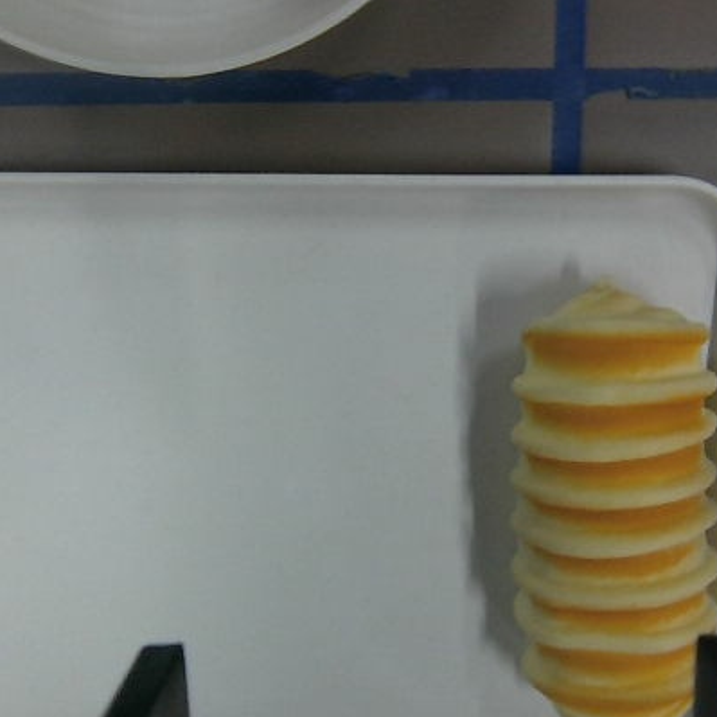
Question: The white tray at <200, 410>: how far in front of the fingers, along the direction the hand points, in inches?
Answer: Roughly 5.2 inches.

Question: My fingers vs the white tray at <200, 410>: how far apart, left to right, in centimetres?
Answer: Left 7.2 centimetres.

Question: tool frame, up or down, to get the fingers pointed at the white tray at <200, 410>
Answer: Up.

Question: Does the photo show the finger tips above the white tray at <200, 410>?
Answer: No.

